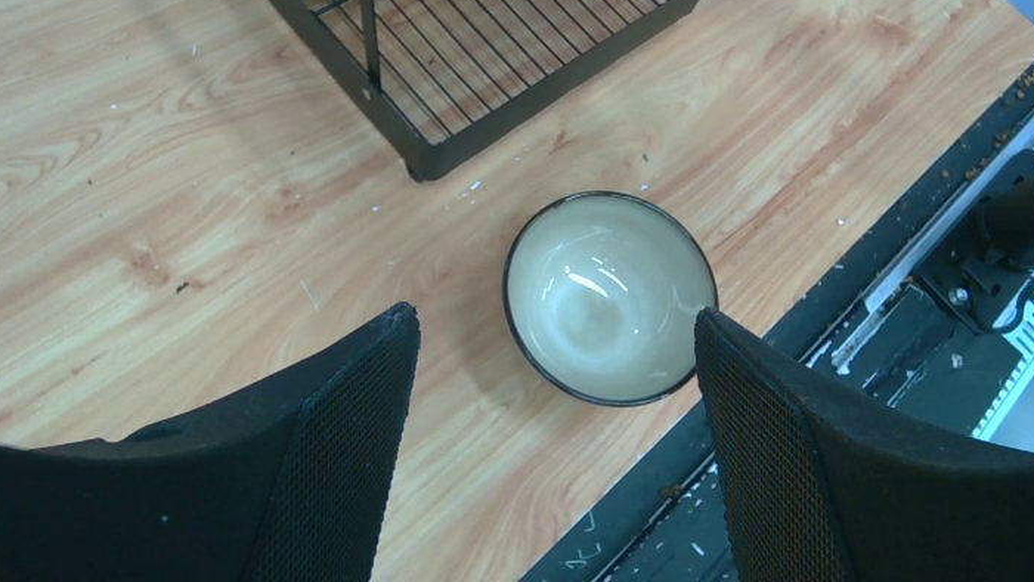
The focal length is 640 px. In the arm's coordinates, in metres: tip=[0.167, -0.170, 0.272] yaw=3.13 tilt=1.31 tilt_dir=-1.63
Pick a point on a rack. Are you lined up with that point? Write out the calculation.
Rack: pixel (501, 19)
Going straight down, the gripper lands at: (472, 441)
Error right in the picture ≈ -0.002 m
Error up in the picture ≈ 0.322 m
Picture right, in the arm's axes = (cos(yaw), sin(yaw)) = (cos(3.13), sin(3.13)) = (-1.000, 0.012)
Picture up, in the arm's axes = (-sin(yaw), cos(yaw)) = (-0.012, -1.000)
Move = error right × picture right + error up × picture up = -0.002 × (-1.000, 0.012) + 0.322 × (-0.012, -1.000) = (-0.002, -0.322) m
Target = tip + move = (0.167, -0.170) + (-0.002, -0.322) = (0.165, -0.492) m
Length of the move = √((-0.002)² + (-0.322)²) = 0.322 m
Lined up (within 0.02 m)? 0.322 ≥ 0.02, so no
